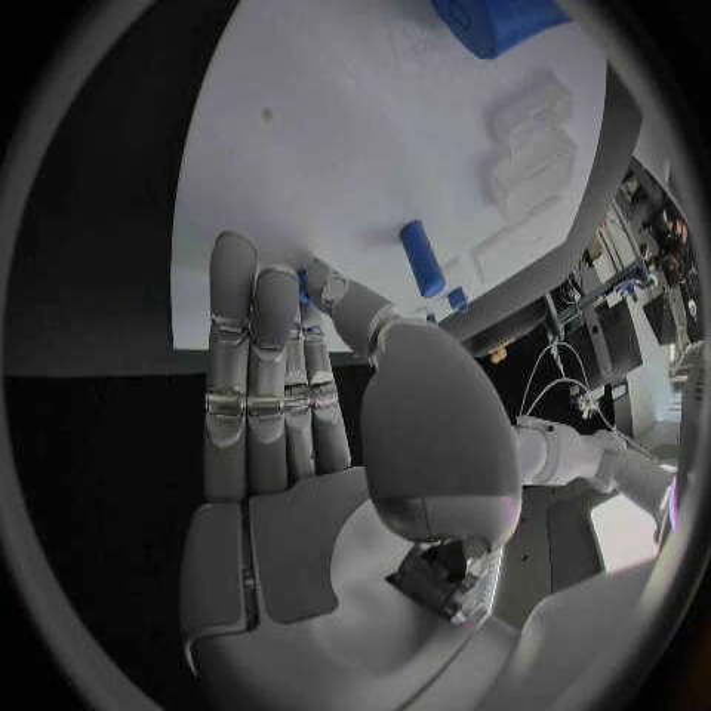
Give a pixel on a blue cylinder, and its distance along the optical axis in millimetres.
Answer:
(421, 258), 104 millimetres
